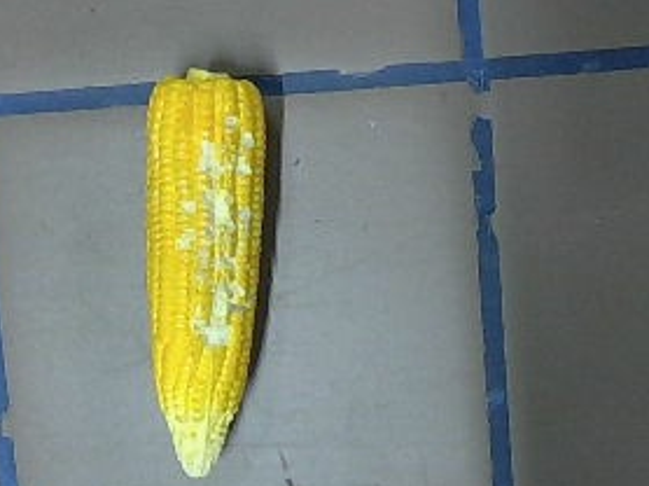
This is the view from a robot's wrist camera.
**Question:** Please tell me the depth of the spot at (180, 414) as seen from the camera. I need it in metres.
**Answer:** Close to 0.493 metres.

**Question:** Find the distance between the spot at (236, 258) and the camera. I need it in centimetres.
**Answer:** The spot at (236, 258) sits about 48.0 centimetres away.

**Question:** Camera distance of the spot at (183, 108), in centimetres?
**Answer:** 47.0 centimetres or so.

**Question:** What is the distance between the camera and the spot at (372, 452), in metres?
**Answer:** 0.522 metres, roughly.

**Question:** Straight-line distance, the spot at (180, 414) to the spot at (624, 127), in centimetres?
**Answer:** Estimated: 24.0 centimetres.

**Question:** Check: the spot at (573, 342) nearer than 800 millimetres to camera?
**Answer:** Yes

